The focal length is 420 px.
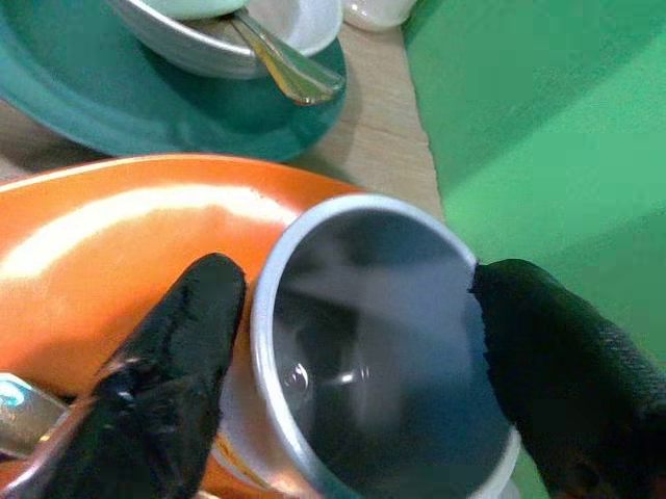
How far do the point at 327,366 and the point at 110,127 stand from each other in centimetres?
16.0

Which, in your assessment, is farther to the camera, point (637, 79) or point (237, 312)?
point (637, 79)

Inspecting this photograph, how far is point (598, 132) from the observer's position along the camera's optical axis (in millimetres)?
218

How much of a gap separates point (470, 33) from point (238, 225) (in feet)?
0.789

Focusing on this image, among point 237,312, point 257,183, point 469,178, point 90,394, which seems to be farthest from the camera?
point 469,178

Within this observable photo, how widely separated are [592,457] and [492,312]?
3.5cm

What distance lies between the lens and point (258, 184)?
182 millimetres

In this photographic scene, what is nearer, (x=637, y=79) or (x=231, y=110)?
(x=637, y=79)

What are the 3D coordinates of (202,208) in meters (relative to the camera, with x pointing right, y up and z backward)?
(-0.052, 0.015, -0.170)

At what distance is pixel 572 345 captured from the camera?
0.070m

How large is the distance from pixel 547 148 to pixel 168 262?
8.45 inches

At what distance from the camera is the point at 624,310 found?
7.86 inches

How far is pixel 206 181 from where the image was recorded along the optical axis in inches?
6.73

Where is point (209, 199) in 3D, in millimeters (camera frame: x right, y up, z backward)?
(-50, 19, -172)

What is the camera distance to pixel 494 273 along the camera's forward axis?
3.79 inches

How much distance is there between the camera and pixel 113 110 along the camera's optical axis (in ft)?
0.730

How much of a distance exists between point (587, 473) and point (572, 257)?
0.603 ft

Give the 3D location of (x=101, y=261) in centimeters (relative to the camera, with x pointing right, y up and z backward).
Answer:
(-8.0, -0.6, -14.7)

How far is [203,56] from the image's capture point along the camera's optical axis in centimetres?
20.0

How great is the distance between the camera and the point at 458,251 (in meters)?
0.113

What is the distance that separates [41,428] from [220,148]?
0.501ft

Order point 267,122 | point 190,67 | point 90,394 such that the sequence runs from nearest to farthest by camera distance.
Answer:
point 90,394
point 190,67
point 267,122

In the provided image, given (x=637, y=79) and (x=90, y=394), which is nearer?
(x=90, y=394)
